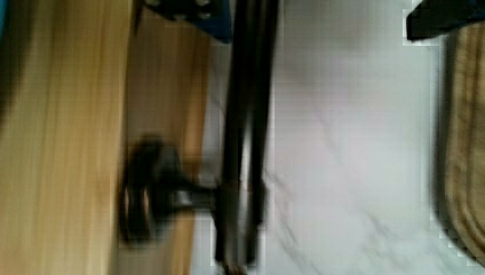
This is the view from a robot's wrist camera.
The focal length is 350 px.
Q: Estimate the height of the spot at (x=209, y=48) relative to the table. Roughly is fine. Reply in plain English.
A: Measured up from the table, the spot at (x=209, y=48) is at 0 inches.
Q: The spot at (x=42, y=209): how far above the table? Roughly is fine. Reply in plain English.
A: Relative to the table, the height of the spot at (x=42, y=209) is 5 inches.
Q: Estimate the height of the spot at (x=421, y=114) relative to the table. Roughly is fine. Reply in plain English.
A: The spot at (x=421, y=114) is 0 inches above the table.
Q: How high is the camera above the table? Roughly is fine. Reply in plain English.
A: The lens's height over the table is 10 inches.
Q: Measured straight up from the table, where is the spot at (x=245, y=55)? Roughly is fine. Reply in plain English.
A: The spot at (x=245, y=55) is 4 inches above the table.
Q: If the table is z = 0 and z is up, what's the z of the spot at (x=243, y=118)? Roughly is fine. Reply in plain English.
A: The spot at (x=243, y=118) is 4 inches above the table.
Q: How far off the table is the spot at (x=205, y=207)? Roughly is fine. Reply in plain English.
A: The spot at (x=205, y=207) is 4 inches above the table.
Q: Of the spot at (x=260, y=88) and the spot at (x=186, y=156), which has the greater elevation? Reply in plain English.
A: Of the spot at (x=260, y=88) and the spot at (x=186, y=156), the spot at (x=260, y=88) is higher.
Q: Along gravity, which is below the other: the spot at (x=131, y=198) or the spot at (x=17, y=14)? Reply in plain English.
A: Of the spot at (x=131, y=198) and the spot at (x=17, y=14), the spot at (x=131, y=198) is lower.
